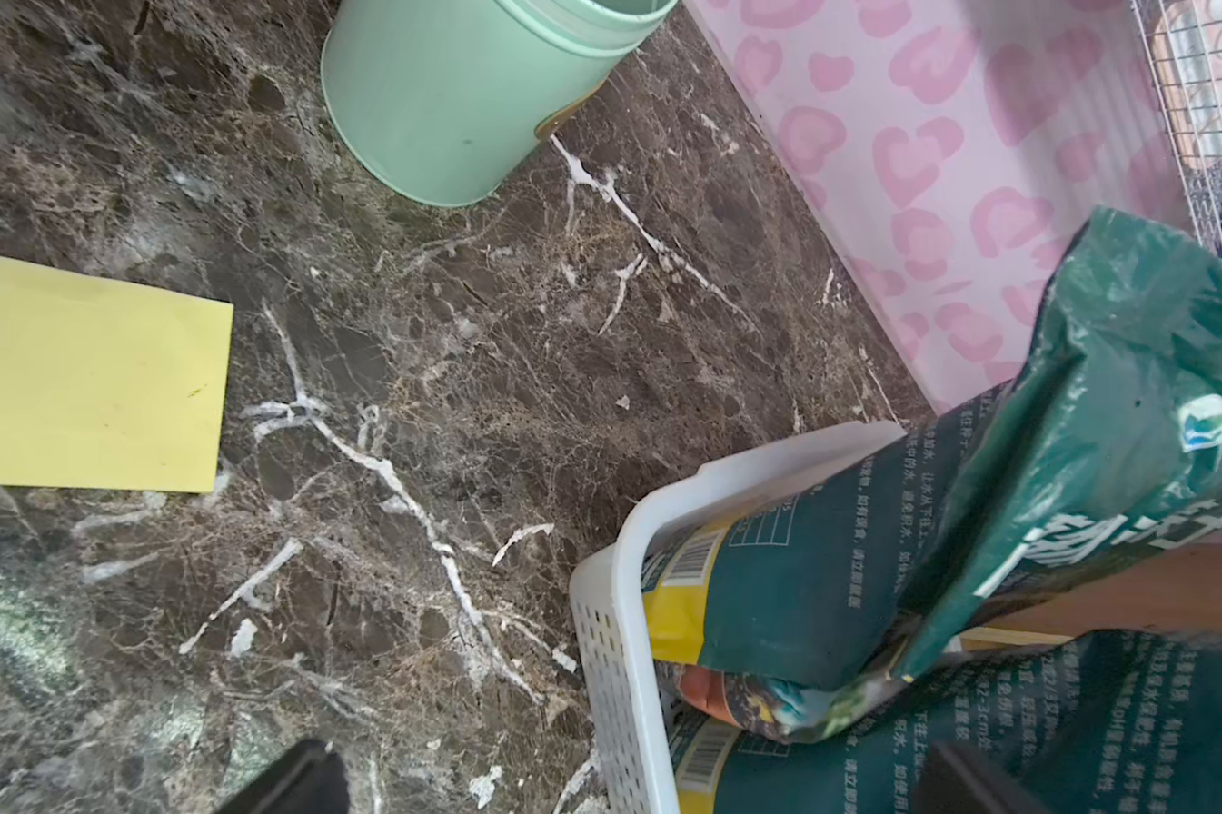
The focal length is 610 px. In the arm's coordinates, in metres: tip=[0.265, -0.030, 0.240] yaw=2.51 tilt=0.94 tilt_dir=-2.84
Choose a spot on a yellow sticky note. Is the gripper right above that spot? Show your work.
Yellow sticky note: pixel (90, 394)
Where the gripper would land: (298, 652)
Offset right in the image ≈ -0.083 m
Offset up in the image ≈ 0.093 m
Image right, in the arm's axes = (cos(yaw), sin(yaw)) = (cos(2.51), sin(2.51)) = (-0.807, 0.590)
Image up, in the arm's axes = (-sin(yaw), cos(yaw)) = (-0.590, -0.807)
Move = offset right · image right + offset up · image up = -0.083 · (-0.807, 0.590) + 0.093 · (-0.590, -0.807) = (0.012, -0.124) m
New position = tip + move = (0.265, -0.030) + (0.012, -0.124) = (0.277, -0.154) m
Distance to move = √(0.012² + (-0.124)²) = 0.125 m
Lined up (within 0.02 m)? 0.125 ≥ 0.02, so no
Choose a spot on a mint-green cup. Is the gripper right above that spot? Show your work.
Mint-green cup: pixel (471, 46)
Where the gripper would land: (298, 652)
Offset right in the image ≈ 0.012 m
Offset up in the image ≈ 0.214 m
Image right, in the arm's axes = (cos(yaw), sin(yaw)) = (cos(2.51), sin(2.51)) = (-0.807, 0.590)
Image up, in the arm's axes = (-sin(yaw), cos(yaw)) = (-0.590, -0.807)
Move = offset right · image right + offset up · image up = 0.012 · (-0.807, 0.590) + 0.214 · (-0.590, -0.807) = (-0.136, -0.166) m
New position = tip + move = (0.265, -0.030) + (-0.136, -0.166) = (0.129, -0.196) m
Distance to move = √((-0.136)² + (-0.166)²) = 0.215 m
Lined up (within 0.02 m)? 0.215 ≥ 0.02, so no
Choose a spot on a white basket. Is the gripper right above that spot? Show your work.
White basket: pixel (738, 481)
Where the gripper would land: (298, 652)
Offset right in the image ≈ 0.161 m
Offset up in the image ≈ 0.071 m
Image right, in the arm's axes = (cos(yaw), sin(yaw)) = (cos(2.51), sin(2.51)) = (-0.807, 0.590)
Image up, in the arm's axes = (-sin(yaw), cos(yaw)) = (-0.590, -0.807)
Move = offset right · image right + offset up · image up = 0.161 · (-0.807, 0.590) + 0.071 · (-0.590, -0.807) = (-0.172, 0.038) m
New position = tip + move = (0.265, -0.030) + (-0.172, 0.038) = (0.093, 0.008) m
Distance to move = √((-0.172)² + 0.038²) = 0.176 m
Lined up (within 0.02 m)? 0.176 ≥ 0.02, so no
